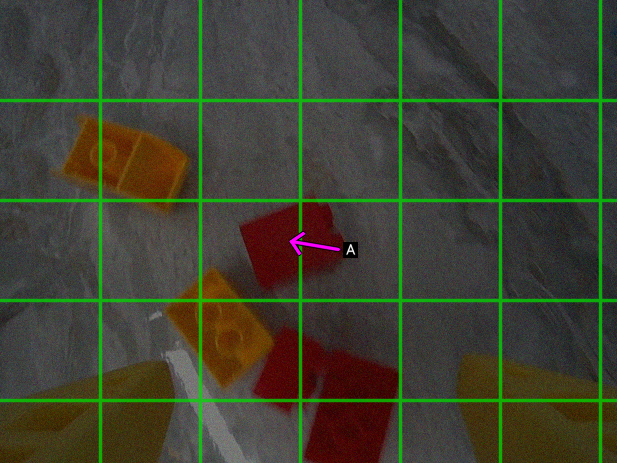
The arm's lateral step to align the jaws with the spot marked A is 1 cm left.
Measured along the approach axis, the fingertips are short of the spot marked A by 8 cm.
